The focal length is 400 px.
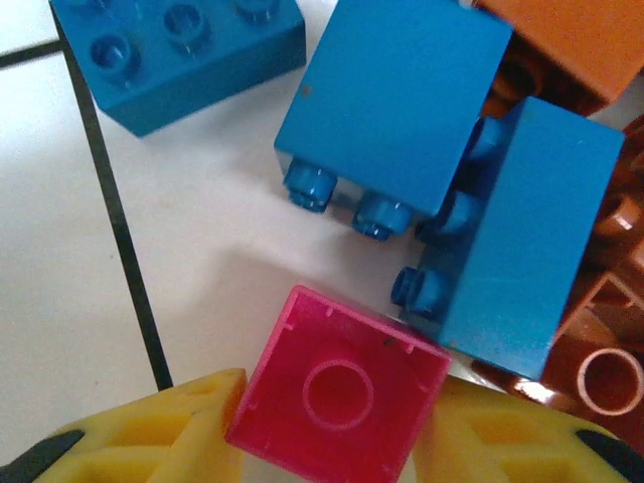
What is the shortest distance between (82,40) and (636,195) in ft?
0.394

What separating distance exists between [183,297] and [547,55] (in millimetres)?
95

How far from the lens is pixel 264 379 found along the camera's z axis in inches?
3.04

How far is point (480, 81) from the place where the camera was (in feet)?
0.237

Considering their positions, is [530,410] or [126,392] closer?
[530,410]

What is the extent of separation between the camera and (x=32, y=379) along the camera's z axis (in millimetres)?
98

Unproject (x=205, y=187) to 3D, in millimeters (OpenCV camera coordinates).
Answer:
(-29, -14, 101)

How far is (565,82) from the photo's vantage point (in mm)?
79

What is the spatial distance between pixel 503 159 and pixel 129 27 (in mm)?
80

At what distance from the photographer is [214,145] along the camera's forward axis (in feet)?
0.335

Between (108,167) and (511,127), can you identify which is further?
(108,167)

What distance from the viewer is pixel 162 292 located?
10.0cm

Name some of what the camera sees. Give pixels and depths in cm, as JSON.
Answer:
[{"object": "pink brick", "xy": [337, 397], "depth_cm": 7.3}]

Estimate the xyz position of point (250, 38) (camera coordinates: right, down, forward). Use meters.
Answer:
(-0.015, -0.043, 0.083)

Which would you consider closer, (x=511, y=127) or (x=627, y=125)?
(x=511, y=127)

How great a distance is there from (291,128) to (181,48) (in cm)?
3.2

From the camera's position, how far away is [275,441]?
0.072 m

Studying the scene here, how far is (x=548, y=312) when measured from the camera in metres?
0.069
